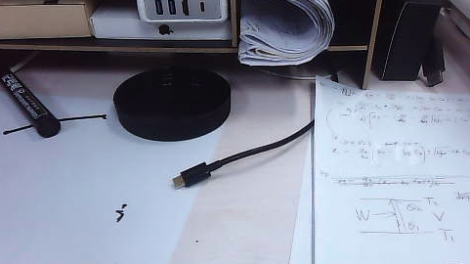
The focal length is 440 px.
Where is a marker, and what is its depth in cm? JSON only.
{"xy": [46, 123], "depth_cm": 35.6}
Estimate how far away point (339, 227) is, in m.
0.285
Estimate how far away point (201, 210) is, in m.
0.297
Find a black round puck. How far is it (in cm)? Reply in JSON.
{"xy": [176, 104], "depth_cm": 39.4}
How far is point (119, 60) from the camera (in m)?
0.478
